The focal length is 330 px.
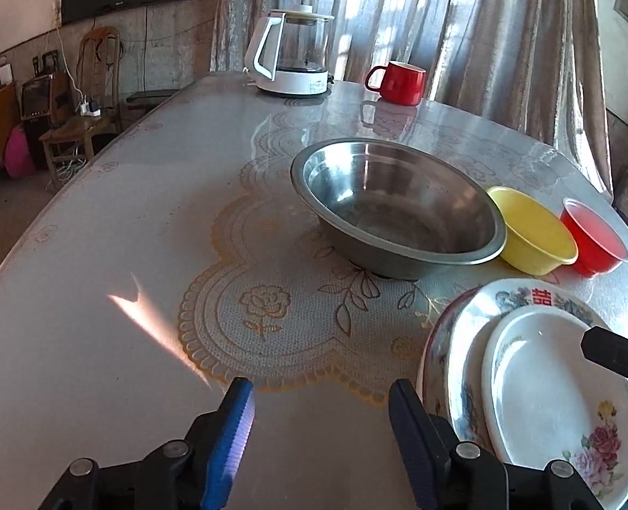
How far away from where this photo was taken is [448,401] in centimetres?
13.2

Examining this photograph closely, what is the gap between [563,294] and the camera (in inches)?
7.99

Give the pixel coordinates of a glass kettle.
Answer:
(293, 56)

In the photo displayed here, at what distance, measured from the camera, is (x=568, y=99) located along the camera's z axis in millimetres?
1256

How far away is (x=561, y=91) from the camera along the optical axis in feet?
4.00

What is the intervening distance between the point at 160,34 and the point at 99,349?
81.32 inches

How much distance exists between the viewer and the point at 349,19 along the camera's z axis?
138.8 cm

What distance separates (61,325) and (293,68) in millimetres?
527

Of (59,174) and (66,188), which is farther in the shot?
(59,174)

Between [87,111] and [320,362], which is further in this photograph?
[87,111]

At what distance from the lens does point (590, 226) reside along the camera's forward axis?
0.33 meters

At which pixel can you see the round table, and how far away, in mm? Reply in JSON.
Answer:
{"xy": [107, 353], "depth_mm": 168}

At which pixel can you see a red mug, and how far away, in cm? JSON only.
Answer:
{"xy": [399, 83], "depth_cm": 59.6}

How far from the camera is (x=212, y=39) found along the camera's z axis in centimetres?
153.3

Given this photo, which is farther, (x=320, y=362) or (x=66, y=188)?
(x=66, y=188)

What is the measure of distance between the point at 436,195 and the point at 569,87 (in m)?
1.78

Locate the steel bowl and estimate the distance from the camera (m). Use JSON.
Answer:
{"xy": [399, 207], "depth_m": 0.294}

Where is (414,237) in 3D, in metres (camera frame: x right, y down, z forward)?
(0.086, -0.016, 0.278)

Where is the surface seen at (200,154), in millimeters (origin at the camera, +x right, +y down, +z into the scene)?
(-130, -119, 357)

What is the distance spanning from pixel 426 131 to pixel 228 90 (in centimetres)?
36.7

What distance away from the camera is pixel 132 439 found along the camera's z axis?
0.13m
